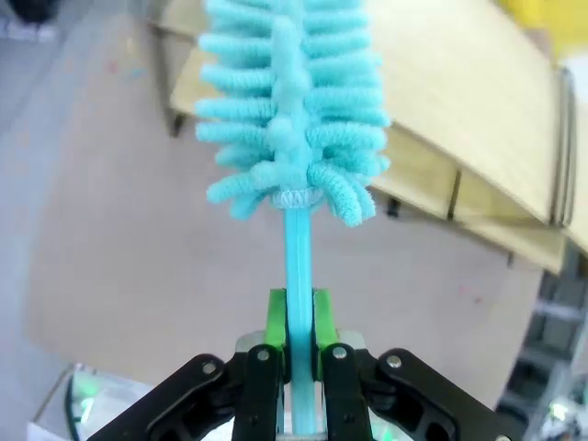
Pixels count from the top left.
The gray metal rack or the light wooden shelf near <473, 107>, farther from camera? gray metal rack
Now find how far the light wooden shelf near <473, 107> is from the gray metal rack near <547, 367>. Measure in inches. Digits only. 71.6
